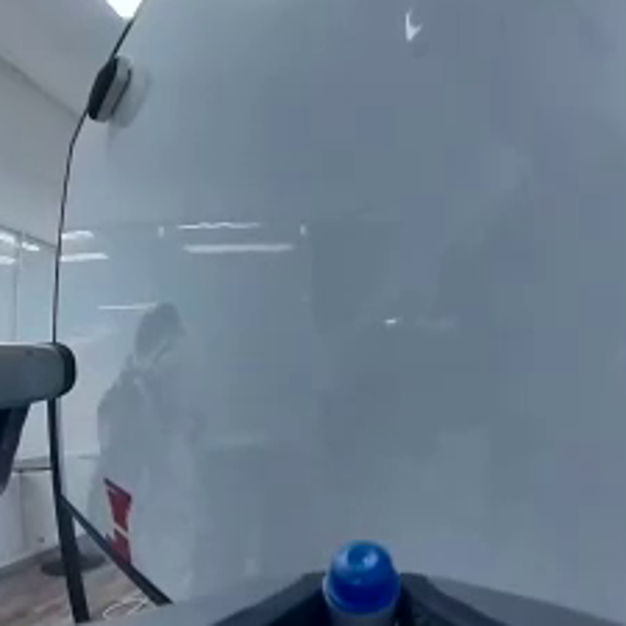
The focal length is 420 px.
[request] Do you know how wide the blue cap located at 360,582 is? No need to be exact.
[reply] 2 centimetres
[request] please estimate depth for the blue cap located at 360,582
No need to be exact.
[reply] 9 centimetres
